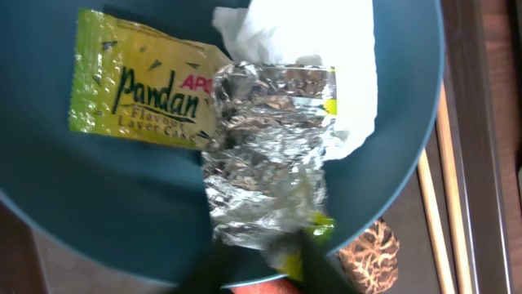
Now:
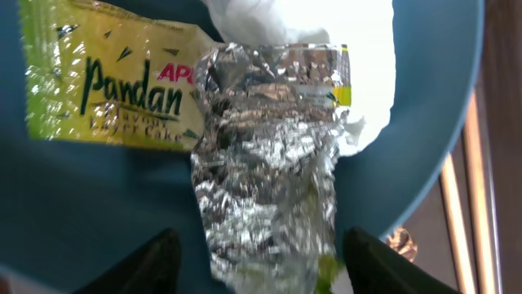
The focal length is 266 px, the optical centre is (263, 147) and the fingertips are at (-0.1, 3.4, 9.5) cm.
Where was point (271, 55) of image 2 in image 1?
[273, 72]
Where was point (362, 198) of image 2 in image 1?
[349, 196]
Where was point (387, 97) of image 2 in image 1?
[372, 111]
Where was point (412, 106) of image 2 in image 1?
[391, 119]
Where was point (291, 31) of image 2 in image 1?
[290, 54]
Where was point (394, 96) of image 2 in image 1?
[377, 110]
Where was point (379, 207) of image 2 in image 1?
[362, 203]
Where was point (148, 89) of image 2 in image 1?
[170, 95]
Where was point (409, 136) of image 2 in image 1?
[389, 144]
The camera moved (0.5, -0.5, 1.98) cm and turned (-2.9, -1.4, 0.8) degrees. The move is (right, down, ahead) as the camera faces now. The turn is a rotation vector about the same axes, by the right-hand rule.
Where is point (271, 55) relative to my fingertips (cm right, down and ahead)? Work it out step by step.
Same point in image 1: (273, 72)
Lens distortion: small
Without the rotation = (273, 72) rotated by (2.9, 1.4, -0.8) degrees = (279, 57)
Shift in x = 279 - 271 = 8 px, too small to triangulate
Estimated depth ≈ 10.1 cm
Right of the camera = (x - centre x) * depth / focal length = (271 - 263) * 10.1 / 266 = 0.3 cm
Down from the camera = (y - centre y) * depth / focal length = (55 - 147) * 10.1 / 266 = -3.5 cm
From the fingertips = (right, down, depth) - fingertips = (0.3, -3.5, 10.1) - (-0.1, 3.4, 9.5) = (0.4, -6.9, 0.6) cm
Would the fingertips close on that exact spot? no
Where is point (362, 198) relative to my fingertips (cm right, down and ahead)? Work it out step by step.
Same point in image 1: (349, 196)
Lens distortion: small
Without the rotation = (349, 196) rotated by (2.9, 1.4, -0.8) degrees = (356, 181)
Shift in y = 181 - 198 = -17 px
Pixels from centre = 181 - 147 = 34 px
Depth = (focal length * move down - pixels from centre * move ahead) / shift = (266 * (-0.5) - 34 * 1.98) / (-17) = (-133 - 67.32) / (-17) = -200.32 / (-17) = 11.8 cm
Right of the camera = (x - centre x) * depth / focal length = (362 - 263) * 11.8 / 266 = 4.4 cm
Down from the camera = (y - centre y) * depth / focal length = (198 - 147) * 11.8 / 266 = 2.3 cm
From the fingertips = (right, down, depth) - fingertips = (4.4, 2.3, 11.8) - (-0.1, 3.4, 9.5) = (4.5, -1.1, 2.3) cm
Would the fingertips close on that exact spot? no
